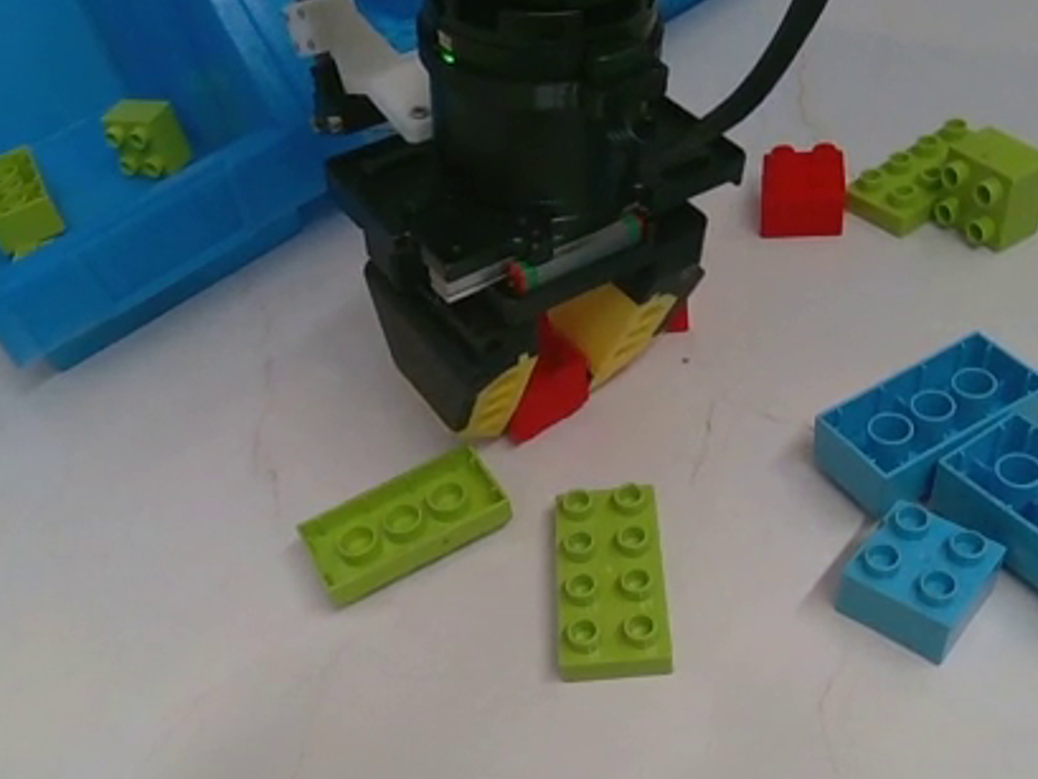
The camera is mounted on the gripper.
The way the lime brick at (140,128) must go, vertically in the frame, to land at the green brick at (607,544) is down.
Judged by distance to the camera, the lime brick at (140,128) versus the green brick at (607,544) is farther.
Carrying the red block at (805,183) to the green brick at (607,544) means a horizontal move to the left in the frame.
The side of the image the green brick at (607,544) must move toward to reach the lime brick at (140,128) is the left.
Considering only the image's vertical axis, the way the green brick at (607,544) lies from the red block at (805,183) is down.
